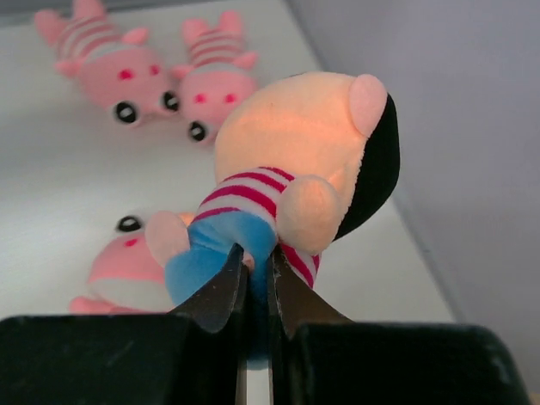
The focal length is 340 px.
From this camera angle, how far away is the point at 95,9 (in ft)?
1.522

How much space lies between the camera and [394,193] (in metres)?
0.579

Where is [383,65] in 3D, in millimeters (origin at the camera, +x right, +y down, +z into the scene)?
(179, -214, 526)

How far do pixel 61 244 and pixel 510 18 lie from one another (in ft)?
1.902

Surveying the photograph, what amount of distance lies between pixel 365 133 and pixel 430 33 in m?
0.388

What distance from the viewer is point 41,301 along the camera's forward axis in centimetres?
39.3

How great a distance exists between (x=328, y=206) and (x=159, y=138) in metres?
0.423

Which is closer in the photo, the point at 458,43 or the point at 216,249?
the point at 216,249

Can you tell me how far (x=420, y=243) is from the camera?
1.856 feet

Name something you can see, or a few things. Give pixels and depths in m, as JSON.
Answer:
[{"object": "table", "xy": [53, 175], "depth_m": 0.440}, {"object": "peach-faced doll", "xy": [294, 141], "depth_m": 0.154}]

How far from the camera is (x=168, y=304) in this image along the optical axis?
14.57 inches

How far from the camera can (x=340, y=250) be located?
0.520 m

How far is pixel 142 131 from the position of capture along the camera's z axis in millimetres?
492

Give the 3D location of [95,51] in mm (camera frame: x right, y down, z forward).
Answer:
(-226, -197, 433)

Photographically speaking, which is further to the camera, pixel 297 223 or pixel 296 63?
pixel 296 63

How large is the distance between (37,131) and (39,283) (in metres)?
0.204

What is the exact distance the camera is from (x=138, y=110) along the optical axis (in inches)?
17.45
